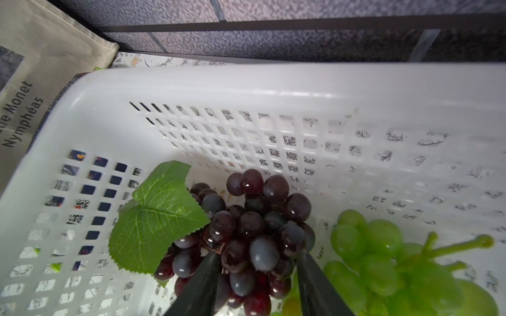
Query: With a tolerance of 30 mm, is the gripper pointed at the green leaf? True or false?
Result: False.
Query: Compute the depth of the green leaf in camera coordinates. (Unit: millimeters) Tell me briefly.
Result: Depth: 124 mm.
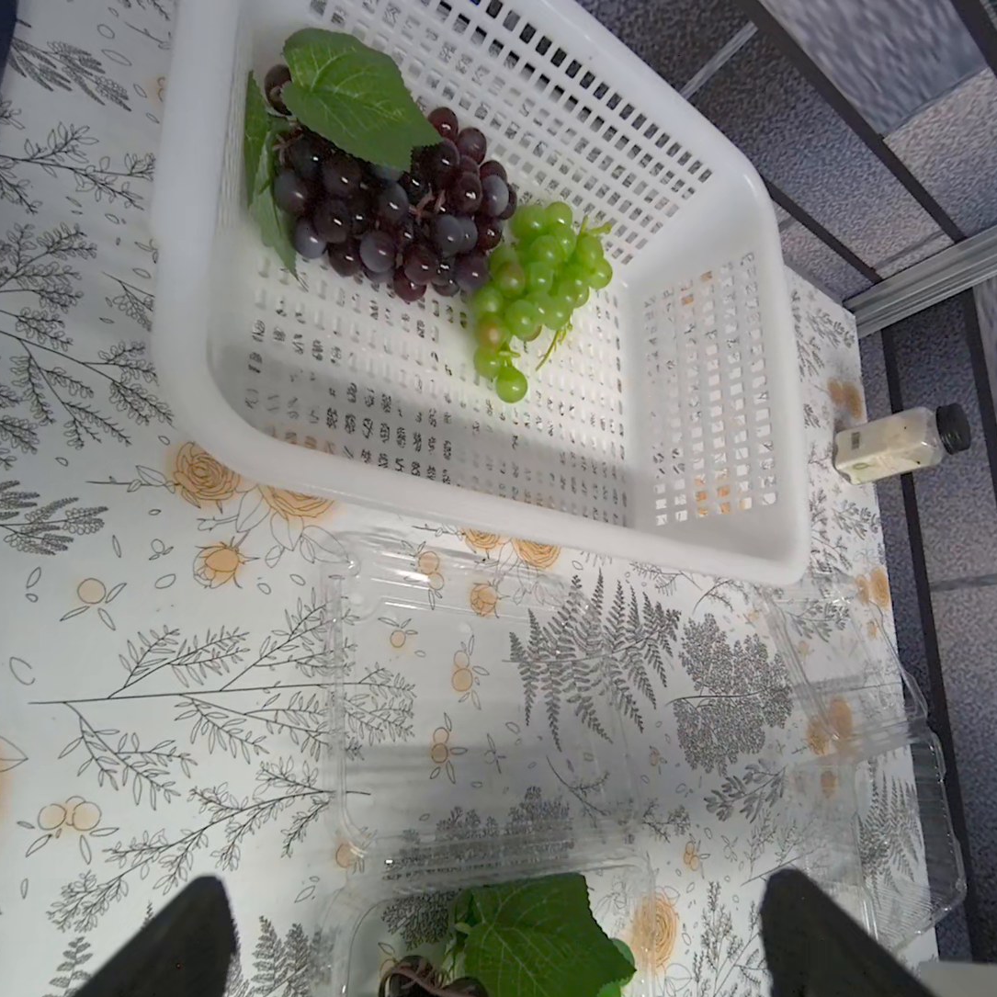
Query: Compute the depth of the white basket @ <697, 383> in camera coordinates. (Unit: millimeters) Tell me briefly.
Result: Depth: 418 mm.
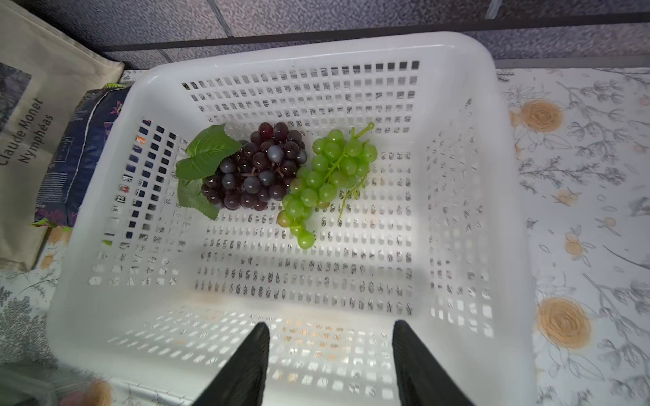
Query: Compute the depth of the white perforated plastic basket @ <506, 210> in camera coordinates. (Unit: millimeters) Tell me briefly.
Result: Depth: 145 mm.
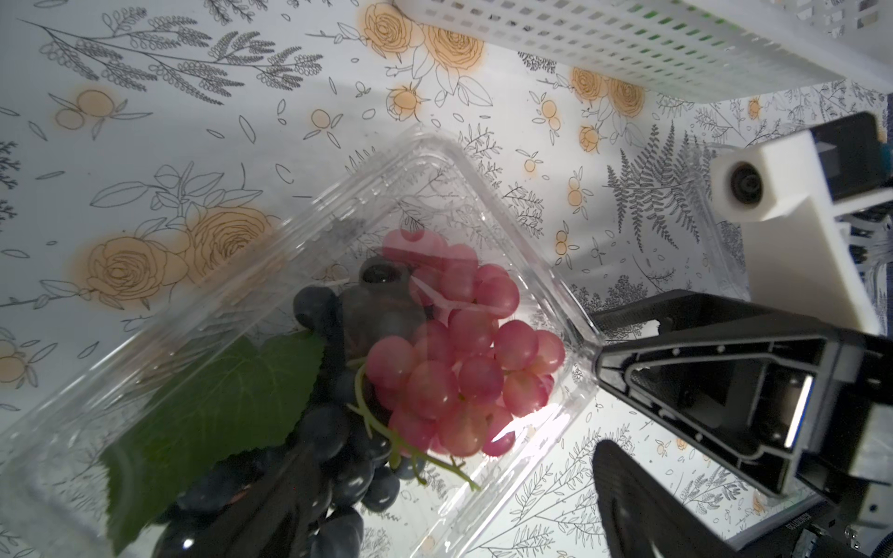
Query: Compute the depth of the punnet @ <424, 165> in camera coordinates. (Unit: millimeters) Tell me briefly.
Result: Depth: 189 mm.
